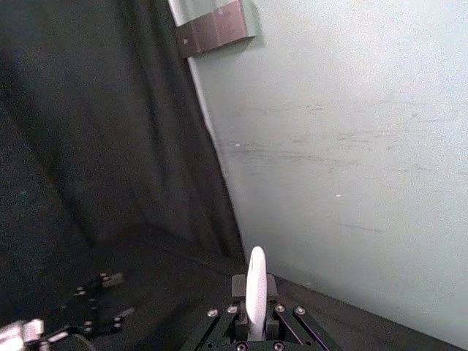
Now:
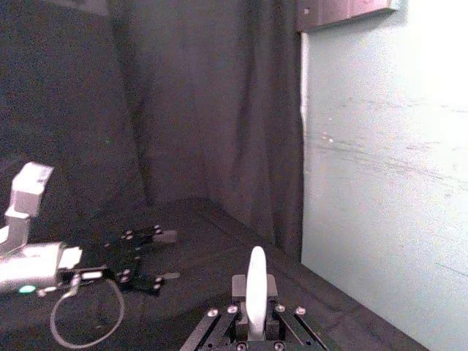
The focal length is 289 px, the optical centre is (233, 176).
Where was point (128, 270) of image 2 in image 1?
[89, 322]
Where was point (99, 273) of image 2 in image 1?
[64, 333]
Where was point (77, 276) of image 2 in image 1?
[44, 342]
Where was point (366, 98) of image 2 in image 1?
[254, 107]
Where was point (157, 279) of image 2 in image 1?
[116, 319]
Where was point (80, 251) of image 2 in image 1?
[41, 321]
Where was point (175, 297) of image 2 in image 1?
[137, 326]
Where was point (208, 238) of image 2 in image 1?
[154, 262]
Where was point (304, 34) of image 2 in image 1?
[190, 59]
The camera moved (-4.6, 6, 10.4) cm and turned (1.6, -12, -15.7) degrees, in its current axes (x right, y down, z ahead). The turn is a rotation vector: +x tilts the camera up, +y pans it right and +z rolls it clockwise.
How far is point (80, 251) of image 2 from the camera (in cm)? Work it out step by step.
Match in image 1: (41, 321)
Lens distortion: small
Corrected for the turn = (41, 321) rotated by (-1.6, 12, 15.7) degrees = (88, 270)
Parallax in y = 270 - 251 = 19 px
Pixels from centre = 270 - 176 = 94 px
Depth = (focal length * move down - pixels from centre * move ahead) / parallax = (289 * 6 - 94 * 10.4) / 19 = (1734 - 977.6) / 19 = 756.4 / 19 = 39.8 cm
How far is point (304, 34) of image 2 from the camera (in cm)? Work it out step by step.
Match in image 1: (190, 59)
Lens distortion: small
Corrected for the turn = (190, 59) rotated by (-1.6, 12, 15.7) degrees = (282, 69)
Parallax in y = 69 - 34 = 35 px
Pixels from centre = 69 - 176 = -107 px
Depth = (focal length * move down - pixels from centre * move ahead) / parallax = (289 * 6 - (-107) * 10.4) / 35 = (1734 - (-1112.8)) / 35 = 2846.8 / 35 = 81.3 cm
